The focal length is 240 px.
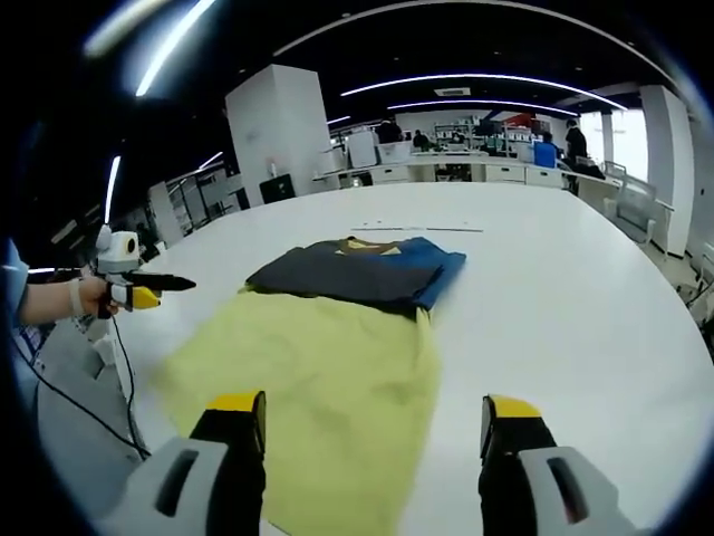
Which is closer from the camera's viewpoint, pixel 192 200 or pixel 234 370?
pixel 234 370

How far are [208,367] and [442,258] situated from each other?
0.35m

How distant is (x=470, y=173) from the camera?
4036mm

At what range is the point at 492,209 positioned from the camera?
1.740 feet

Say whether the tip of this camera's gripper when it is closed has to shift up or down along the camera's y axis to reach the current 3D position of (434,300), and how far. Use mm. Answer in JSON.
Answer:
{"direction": "up", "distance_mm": 38}

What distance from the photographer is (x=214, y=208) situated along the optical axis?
4.82 m

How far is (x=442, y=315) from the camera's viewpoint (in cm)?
24.5

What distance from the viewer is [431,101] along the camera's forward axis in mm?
4607

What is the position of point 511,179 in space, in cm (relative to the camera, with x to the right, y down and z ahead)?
(133.2, -99.2, 175.0)

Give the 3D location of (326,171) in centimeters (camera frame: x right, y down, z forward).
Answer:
(-49.9, -131.2, 245.8)

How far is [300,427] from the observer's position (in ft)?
0.52

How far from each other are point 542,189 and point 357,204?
763 millimetres

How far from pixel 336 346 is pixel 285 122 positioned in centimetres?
292.9

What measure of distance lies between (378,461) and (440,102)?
687.5cm

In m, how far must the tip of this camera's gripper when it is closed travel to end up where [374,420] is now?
0.05

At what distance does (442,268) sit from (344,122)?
6.65 meters

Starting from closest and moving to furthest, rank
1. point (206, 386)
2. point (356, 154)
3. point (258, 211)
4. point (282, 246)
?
point (206, 386), point (282, 246), point (258, 211), point (356, 154)

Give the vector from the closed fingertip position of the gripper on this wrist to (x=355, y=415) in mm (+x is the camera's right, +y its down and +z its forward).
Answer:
(-22, 46, 33)

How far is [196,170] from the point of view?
4.28 meters

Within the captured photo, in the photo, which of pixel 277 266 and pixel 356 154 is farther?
pixel 356 154

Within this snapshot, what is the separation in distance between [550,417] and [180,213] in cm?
670.5

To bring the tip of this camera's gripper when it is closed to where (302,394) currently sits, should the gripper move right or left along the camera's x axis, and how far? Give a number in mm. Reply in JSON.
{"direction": "left", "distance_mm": 70}

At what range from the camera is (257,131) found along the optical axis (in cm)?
224.0

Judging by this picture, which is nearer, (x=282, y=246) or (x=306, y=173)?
(x=282, y=246)

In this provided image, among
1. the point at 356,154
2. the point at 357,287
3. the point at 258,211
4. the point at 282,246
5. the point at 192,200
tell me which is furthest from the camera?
the point at 192,200

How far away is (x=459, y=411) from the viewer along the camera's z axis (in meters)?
0.15

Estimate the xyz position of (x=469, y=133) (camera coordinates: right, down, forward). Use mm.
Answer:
(2458, -3744, 4540)
